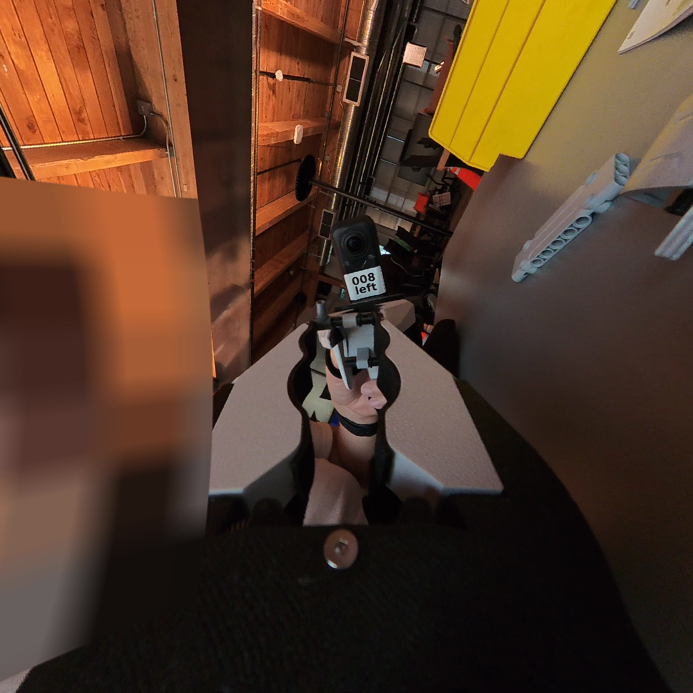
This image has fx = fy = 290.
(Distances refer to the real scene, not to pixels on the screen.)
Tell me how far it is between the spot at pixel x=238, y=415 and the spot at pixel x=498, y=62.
~360 millimeters.
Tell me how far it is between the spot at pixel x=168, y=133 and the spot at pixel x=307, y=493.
~3560 millimeters.
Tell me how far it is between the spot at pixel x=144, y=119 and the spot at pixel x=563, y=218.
~3816 millimeters.
